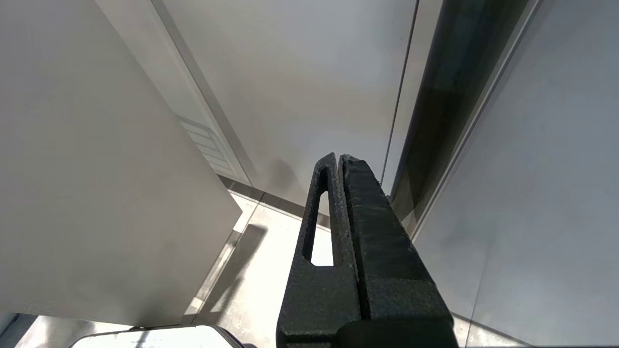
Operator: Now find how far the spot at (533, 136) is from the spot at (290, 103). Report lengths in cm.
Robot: roughly 28.4 cm
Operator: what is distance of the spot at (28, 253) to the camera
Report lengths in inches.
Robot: 14.5 in or so.
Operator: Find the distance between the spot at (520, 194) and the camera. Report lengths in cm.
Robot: It's 33.8 cm away.
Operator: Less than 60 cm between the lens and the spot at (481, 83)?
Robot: Yep
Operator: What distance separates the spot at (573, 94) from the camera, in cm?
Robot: That's 23.3 cm.
